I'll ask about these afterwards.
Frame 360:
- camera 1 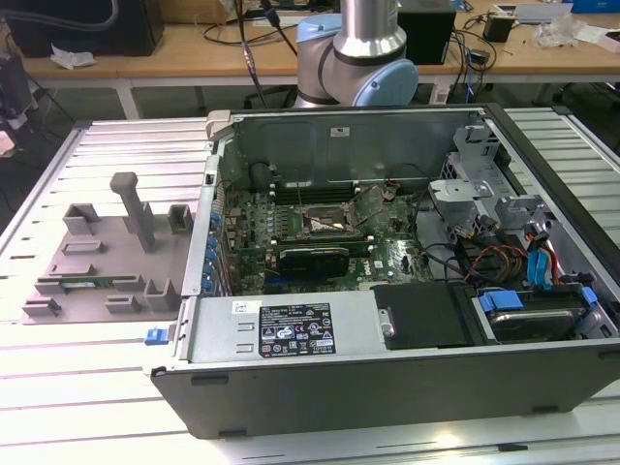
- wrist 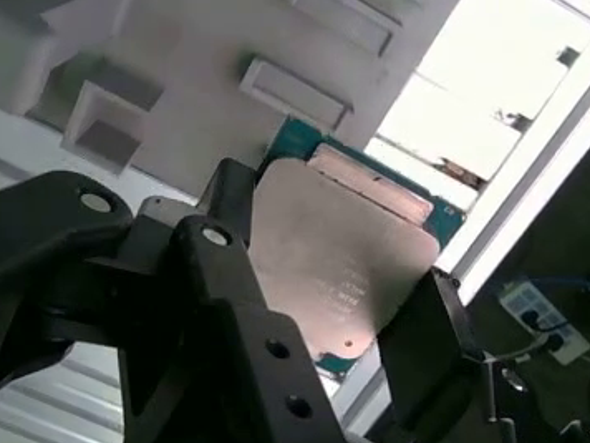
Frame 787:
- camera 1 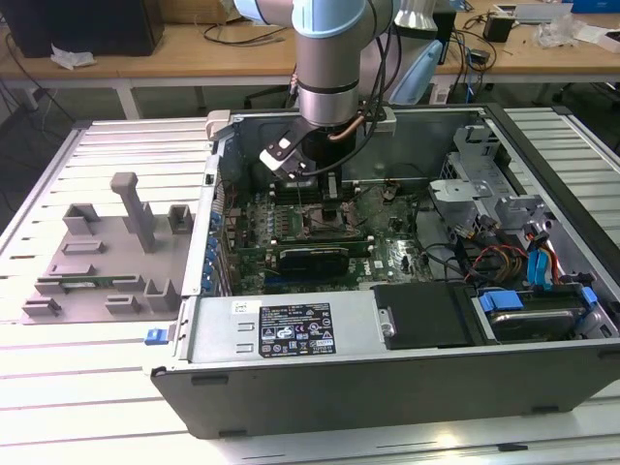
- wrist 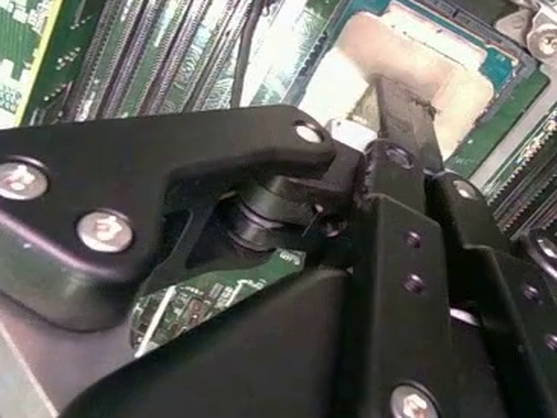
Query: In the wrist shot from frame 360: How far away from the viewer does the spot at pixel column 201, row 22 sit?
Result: 34 centimetres
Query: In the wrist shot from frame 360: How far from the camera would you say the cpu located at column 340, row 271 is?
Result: 15 centimetres
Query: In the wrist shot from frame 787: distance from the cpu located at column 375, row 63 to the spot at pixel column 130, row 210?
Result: 9 centimetres
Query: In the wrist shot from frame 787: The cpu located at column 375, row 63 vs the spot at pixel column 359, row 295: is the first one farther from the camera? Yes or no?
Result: yes
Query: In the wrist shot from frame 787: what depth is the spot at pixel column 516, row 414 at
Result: 8 centimetres
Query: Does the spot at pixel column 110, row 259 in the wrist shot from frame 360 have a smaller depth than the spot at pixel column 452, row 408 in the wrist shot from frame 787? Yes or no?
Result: no
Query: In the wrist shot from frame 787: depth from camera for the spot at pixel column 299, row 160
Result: 11 centimetres
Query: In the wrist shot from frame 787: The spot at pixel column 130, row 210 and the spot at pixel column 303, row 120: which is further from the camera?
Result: the spot at pixel column 303, row 120
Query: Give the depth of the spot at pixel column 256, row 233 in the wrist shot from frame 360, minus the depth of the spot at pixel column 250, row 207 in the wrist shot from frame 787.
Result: 3 centimetres
